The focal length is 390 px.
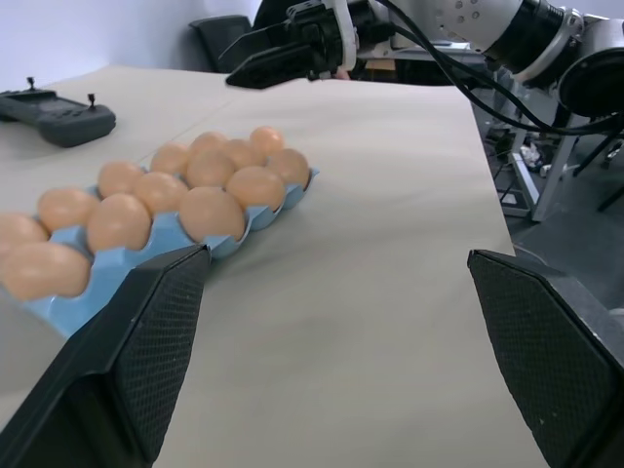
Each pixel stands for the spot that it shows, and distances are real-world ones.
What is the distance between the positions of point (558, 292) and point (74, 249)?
0.803 feet

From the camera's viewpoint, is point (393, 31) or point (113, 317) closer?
point (113, 317)

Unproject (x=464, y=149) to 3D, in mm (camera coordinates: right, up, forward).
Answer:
(183, 104, 458)

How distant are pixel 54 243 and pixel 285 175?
166 millimetres

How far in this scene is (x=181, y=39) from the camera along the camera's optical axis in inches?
39.88

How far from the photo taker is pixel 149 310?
6.6 cm

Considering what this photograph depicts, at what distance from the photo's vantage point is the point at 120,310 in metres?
0.06

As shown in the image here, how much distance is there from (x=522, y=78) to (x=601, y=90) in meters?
0.06

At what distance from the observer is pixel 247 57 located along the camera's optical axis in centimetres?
30.4

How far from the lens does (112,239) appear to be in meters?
0.23

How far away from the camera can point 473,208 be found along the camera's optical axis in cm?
34.0

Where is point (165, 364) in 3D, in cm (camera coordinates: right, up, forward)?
(-2.8, -2.4, 7.2)

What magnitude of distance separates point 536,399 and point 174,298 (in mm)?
73

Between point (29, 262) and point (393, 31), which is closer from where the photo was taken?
point (29, 262)

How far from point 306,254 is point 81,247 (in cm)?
14.7

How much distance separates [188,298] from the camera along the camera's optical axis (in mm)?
86

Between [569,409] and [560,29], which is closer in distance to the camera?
[569,409]

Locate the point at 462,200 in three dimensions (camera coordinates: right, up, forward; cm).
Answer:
(13.9, 3.3, 35.2)

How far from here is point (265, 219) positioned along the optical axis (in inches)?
11.43

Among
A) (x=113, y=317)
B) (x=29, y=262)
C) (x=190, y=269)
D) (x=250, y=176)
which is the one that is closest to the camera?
(x=113, y=317)

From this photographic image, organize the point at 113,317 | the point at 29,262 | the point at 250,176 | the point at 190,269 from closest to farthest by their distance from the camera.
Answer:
the point at 113,317 → the point at 190,269 → the point at 29,262 → the point at 250,176

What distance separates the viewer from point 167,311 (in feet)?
0.24
